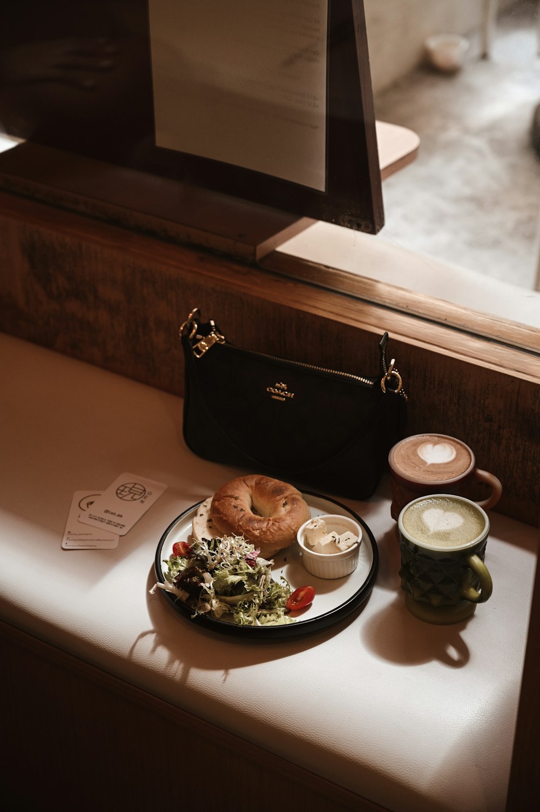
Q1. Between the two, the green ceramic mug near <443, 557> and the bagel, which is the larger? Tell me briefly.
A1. The green ceramic mug, by longest dimension.

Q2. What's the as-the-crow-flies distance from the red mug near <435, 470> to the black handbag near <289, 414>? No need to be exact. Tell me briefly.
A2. ~0.2 m

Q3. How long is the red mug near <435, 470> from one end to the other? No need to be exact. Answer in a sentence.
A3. I'd put the red mug near <435, 470> at 0.1 m.

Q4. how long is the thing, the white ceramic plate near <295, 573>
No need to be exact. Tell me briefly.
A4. Looks like 0.2 m.

